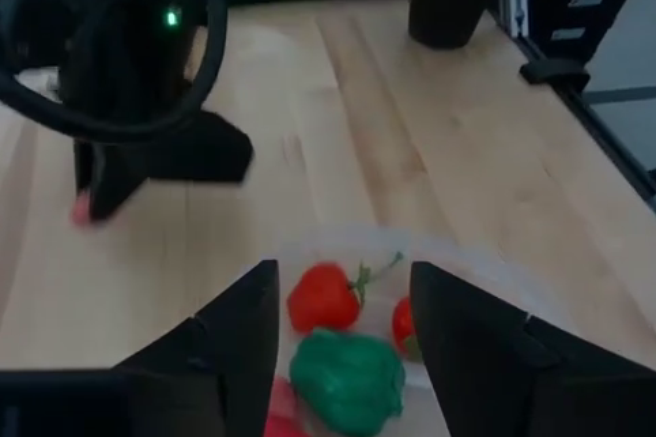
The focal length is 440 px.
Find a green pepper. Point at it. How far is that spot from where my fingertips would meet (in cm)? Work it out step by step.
Where the fingertips would meet: at (346, 285), depth ≈ 11.0 cm
Green pepper: at (346, 365), depth ≈ 20.3 cm
Ahead = object depth - fingertip depth = 20.3 - 11.0 = 9.3 cm
Right of the fingertips ≈ 0.9 cm
Down from the fingertips ≈ 5.3 cm
Total distance = √(ahead² + right² + down²) = √(9.3² + 0.9² + 5.3²) = 10.7 cm
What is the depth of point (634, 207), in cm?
33.1
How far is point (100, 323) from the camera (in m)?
0.270
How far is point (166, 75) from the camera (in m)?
0.211
